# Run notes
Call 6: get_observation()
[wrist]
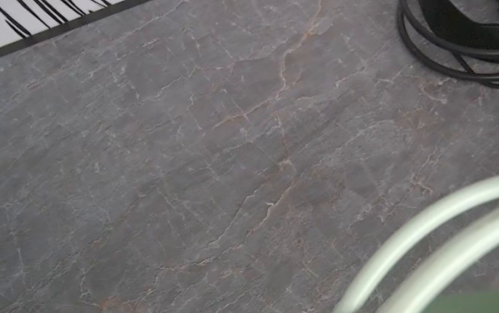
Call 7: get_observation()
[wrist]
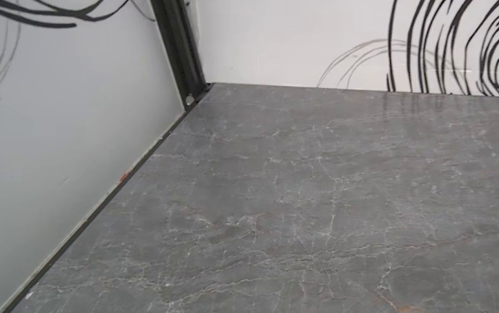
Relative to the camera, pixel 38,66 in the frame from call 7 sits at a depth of 37.8 centimeters.
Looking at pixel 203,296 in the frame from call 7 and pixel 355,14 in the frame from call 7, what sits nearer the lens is pixel 203,296 in the frame from call 7.
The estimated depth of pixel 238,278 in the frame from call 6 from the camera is 28.9 centimeters.
